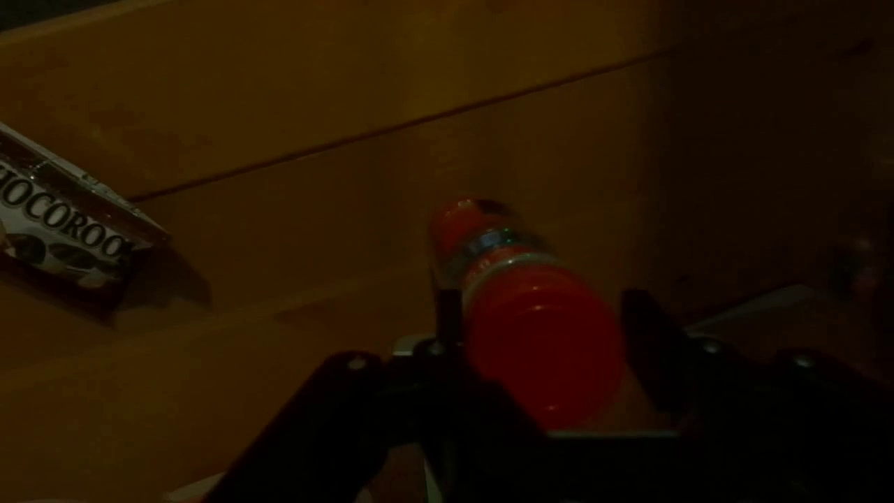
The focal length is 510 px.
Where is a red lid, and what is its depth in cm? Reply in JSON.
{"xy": [541, 327], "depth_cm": 15.0}
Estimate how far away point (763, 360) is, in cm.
33.7
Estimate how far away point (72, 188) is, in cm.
22.2
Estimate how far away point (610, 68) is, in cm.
26.8
